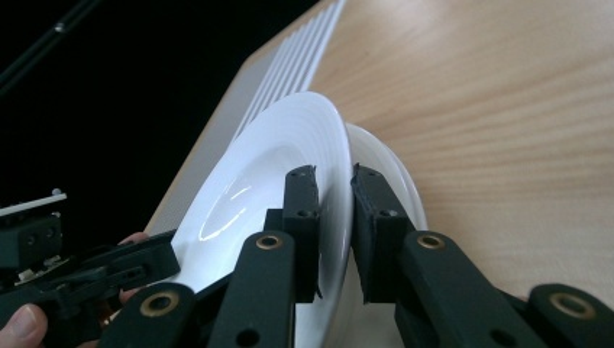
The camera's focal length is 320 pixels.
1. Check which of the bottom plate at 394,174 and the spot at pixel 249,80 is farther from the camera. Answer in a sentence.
That's the spot at pixel 249,80.
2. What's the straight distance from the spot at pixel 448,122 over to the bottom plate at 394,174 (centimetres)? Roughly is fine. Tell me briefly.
About 7 cm apart.
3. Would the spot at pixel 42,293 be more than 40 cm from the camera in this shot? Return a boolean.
False
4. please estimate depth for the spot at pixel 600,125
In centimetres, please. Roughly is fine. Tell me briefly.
13 cm.
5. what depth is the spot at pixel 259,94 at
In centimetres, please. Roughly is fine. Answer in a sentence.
It's roughly 49 cm from the lens.
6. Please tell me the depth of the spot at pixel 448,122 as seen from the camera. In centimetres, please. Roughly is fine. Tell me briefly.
About 18 cm.
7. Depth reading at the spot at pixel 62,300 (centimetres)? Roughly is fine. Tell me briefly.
About 19 cm.
